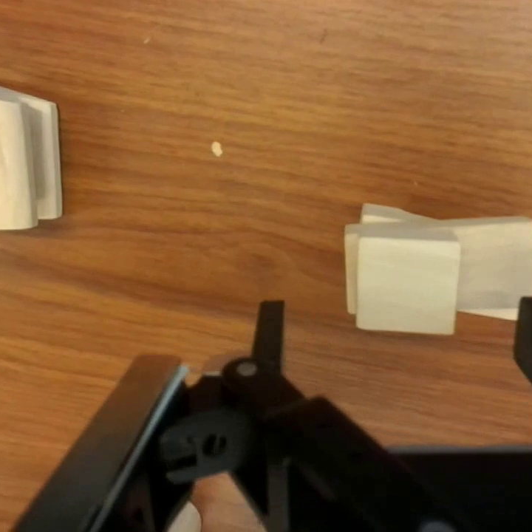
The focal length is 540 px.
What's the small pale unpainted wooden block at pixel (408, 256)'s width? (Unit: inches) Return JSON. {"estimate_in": 1.3}
